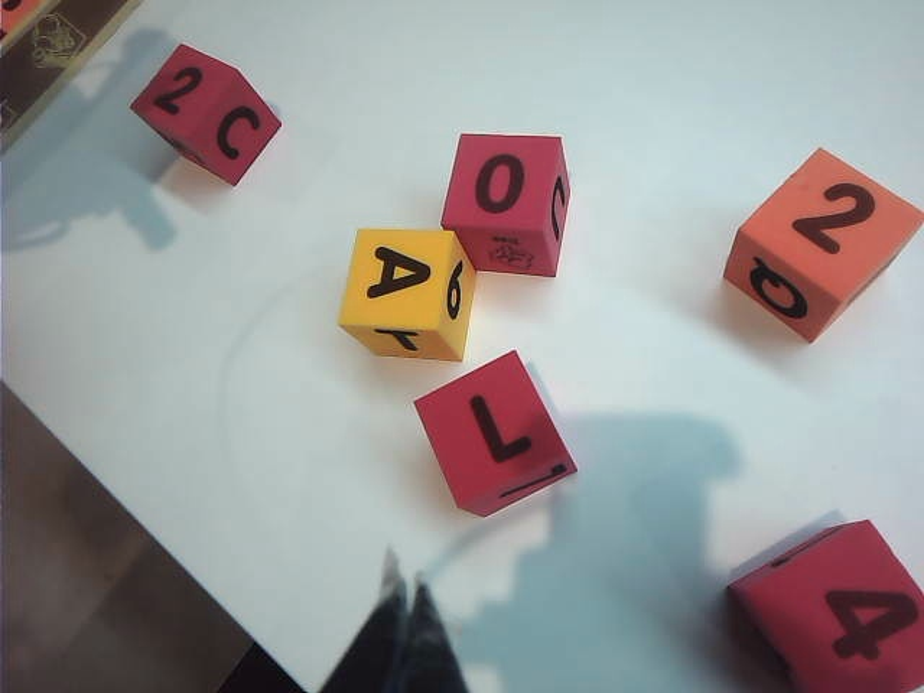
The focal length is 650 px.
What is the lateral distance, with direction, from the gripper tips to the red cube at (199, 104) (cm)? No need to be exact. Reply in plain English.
That's 15 cm left.

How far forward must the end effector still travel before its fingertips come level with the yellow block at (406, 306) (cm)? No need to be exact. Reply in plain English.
The yellow block at (406, 306) is 20 cm ahead.

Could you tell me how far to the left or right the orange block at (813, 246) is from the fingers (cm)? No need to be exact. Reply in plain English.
It comes to 14 cm right.

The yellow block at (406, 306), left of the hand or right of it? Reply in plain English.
Pretty sure it's left.

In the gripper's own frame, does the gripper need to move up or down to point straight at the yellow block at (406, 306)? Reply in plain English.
For pointing at the yellow block at (406, 306), the required vertical shift in gripper coordinates is down.

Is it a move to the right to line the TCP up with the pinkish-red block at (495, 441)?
Yep

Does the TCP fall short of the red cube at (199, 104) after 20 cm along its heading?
Yep

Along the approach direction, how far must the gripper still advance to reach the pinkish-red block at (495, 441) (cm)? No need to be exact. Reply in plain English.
15 cm forward.

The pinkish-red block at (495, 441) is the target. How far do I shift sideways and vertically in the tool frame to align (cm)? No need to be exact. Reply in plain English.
The gripper should go 2 cm right and 9 cm down.

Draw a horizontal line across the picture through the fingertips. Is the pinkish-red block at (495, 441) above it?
Yep.

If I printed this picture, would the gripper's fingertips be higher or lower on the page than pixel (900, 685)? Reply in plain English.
In the picture, the gripper's fingertips appear higher than pixel (900, 685).

